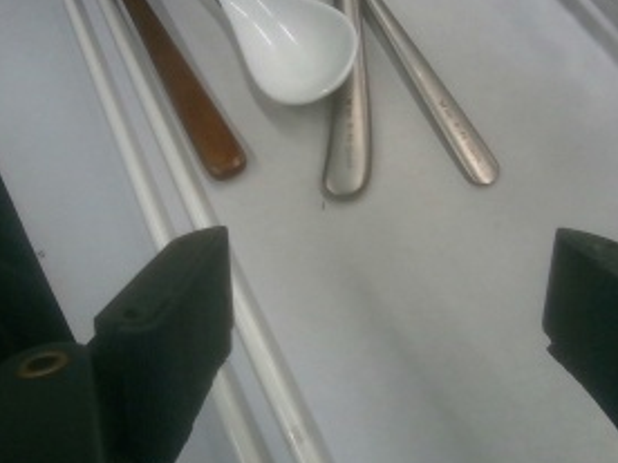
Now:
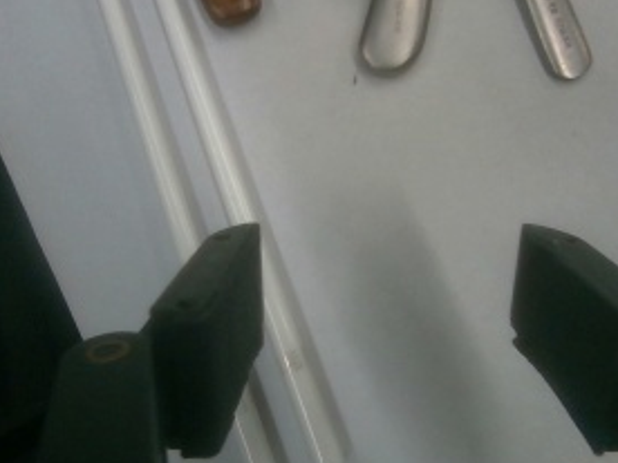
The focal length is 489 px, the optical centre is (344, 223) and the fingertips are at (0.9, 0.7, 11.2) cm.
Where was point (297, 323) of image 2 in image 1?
[296, 401]
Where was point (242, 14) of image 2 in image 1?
[234, 169]
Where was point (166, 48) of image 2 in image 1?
[178, 200]
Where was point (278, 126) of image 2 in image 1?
[268, 248]
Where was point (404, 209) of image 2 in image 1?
[374, 298]
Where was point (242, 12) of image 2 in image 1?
[234, 168]
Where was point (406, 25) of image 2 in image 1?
[356, 161]
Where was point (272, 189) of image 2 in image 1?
[267, 294]
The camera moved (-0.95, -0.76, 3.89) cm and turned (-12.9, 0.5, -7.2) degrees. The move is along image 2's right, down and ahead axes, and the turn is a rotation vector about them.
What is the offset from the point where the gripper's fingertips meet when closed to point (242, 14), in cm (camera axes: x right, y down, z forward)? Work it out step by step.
Match in image 1: (234, 169)
Lens distortion: small
With the camera's turn undone = (234, 169) rotated by (12.9, -0.5, 7.2) degrees = (239, 38)
Disparity in y = 38 - 14 = 24 px
Pixels from centre = 38 - 223 = -185 px
Depth = (focal length × move down - pixels from centre × move ahead) / disparity = (489 × (-0.76) - (-185) × 3.89) / 24 = (-371.64 - (-719.65)) / 24 = 348.01 / 24 = 14.5 cm
Right of the camera = (x - centre x) × depth / focal length = (242 - 344) × 14.5 / 489 = -3.0 cm
Down from the camera = (y - centre y) × depth / focal length = (14 - 223) × 14.5 / 489 = -6.2 cm
Offset = (right, down, depth) - fingertips = (-3.0, -6.2, 14.5) - (0.9, 0.7, 11.2) = (-3.9, -6.9, 3.3) cm
Would the fingertips close on that exact spot? no
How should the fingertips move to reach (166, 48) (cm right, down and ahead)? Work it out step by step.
Match in image 1: (178, 200)
Lens distortion: small, but the point shifts too little to triangulate reliably
Depth ≈ 14.2 cm
Right of the camera = (x - centre x) × depth / focal length = (166 - 344) × 14.2 / 489 = -5.2 cm
Down from the camera = (y - centre y) × depth / focal length = (48 - 223) × 14.2 / 489 = -5.1 cm
Offset = (right, down, depth) - fingertips = (-5.2, -5.1, 14.2) - (0.9, 0.7, 11.2) = (-6.1, -5.8, 3.0) cm
Would the fingertips close on that exact spot? no
